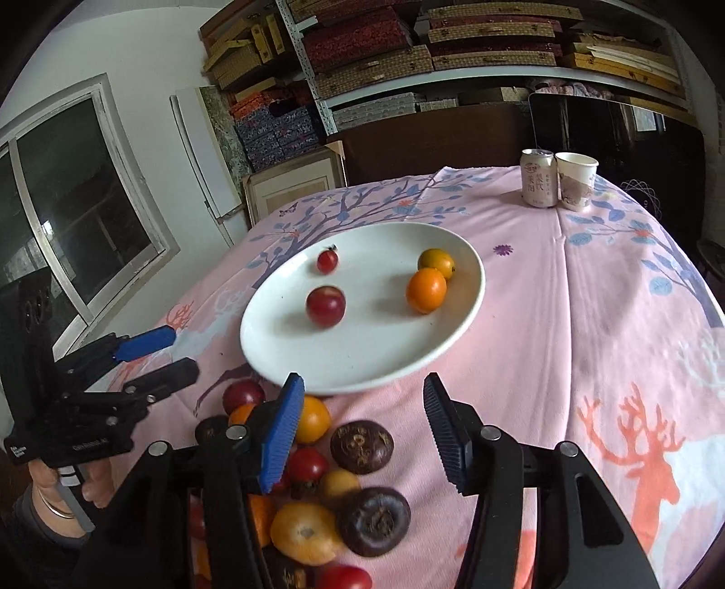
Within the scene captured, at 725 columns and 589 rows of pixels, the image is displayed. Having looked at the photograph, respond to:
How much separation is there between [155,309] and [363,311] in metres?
1.256

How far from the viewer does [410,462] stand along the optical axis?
0.538 ft

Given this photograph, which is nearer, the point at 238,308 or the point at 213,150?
the point at 238,308

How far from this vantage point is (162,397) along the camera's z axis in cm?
12.8

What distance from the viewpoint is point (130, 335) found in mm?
930

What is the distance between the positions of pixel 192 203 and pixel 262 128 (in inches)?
22.92

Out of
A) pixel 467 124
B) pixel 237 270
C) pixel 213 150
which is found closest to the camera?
pixel 237 270

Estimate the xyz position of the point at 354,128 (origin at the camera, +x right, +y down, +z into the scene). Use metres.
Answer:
(-0.050, -0.838, 1.101)

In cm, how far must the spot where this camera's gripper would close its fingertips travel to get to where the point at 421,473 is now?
8.2

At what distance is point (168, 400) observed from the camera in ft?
0.892

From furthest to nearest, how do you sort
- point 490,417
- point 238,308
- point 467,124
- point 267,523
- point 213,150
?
point 213,150 → point 467,124 → point 238,308 → point 490,417 → point 267,523

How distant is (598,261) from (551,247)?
0.067 meters

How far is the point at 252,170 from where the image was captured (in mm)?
1510

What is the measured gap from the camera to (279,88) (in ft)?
4.106

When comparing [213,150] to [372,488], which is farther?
[213,150]

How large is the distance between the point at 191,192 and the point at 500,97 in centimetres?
156.0

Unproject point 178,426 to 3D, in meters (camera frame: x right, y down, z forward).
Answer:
(-0.206, 0.129, 0.238)

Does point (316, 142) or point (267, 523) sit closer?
point (267, 523)

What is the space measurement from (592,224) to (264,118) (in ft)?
5.303

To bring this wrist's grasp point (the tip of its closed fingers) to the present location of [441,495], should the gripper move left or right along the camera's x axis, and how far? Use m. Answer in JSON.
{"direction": "right", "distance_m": 0.045}

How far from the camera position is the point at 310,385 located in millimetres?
222

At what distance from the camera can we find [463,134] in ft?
3.092

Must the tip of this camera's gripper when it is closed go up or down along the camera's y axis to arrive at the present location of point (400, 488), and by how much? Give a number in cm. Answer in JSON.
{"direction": "down", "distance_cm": 7.8}

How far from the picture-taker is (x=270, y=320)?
31.1cm

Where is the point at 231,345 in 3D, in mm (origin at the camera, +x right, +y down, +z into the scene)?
(-168, 46, 322)

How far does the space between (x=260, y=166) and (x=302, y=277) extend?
148.0 cm

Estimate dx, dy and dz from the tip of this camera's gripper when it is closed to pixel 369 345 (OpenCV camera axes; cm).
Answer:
(0.3, -0.4, 12.1)
